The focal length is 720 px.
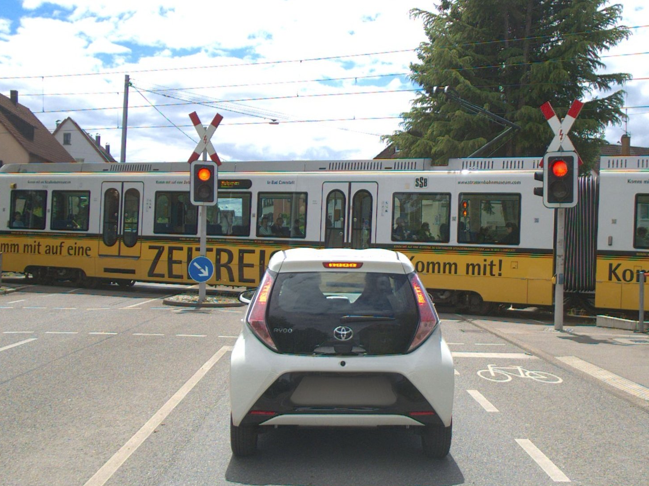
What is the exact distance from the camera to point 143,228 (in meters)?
21.2

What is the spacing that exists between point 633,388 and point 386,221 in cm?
1286

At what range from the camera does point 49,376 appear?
26.7 feet

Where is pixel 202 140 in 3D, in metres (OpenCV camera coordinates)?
(-2.90, -2.34, 17.22)

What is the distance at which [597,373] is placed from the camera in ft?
28.8

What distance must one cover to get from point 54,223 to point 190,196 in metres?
5.66

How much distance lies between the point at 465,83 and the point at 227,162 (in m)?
9.25

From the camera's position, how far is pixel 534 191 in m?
16.7

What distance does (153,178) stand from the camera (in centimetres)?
2101

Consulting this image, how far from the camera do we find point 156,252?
2089 cm

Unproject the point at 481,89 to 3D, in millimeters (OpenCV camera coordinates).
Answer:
(6275, -5877, 28569)

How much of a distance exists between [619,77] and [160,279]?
18198mm

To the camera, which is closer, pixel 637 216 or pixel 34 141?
pixel 637 216

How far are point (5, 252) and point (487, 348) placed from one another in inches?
692

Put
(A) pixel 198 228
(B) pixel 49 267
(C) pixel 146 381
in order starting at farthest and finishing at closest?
(B) pixel 49 267 > (A) pixel 198 228 > (C) pixel 146 381

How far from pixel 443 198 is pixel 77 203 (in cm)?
1130

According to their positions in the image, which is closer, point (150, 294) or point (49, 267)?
point (150, 294)

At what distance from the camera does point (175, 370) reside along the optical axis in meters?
8.59

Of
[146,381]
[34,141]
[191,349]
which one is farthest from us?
[34,141]

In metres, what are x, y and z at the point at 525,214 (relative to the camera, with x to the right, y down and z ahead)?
(4.72, -0.63, 16.75)

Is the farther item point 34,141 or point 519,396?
point 34,141

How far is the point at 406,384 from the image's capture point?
4881 mm

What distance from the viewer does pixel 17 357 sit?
31.3 ft
